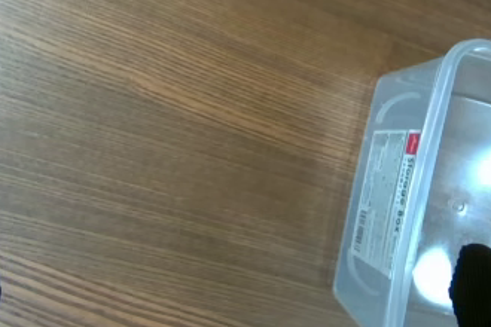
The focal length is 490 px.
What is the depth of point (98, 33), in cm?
31.2
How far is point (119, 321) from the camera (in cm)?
30.8
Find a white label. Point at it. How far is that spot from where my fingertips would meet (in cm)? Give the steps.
Where the fingertips would meet: at (223, 267), depth ≈ 9.5 cm
White label: at (395, 144), depth ≈ 27.5 cm
Forward = object depth − fingertip depth = 27.5 − 9.5 = 18.0 cm
Right of the fingertips ≈ 9.6 cm
Down from the fingertips ≈ -0.6 cm
Total distance = √(forward² + right² + down²) = √(18.0² + 9.6² + (-0.6)²) = 20.4 cm
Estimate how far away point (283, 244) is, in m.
0.329
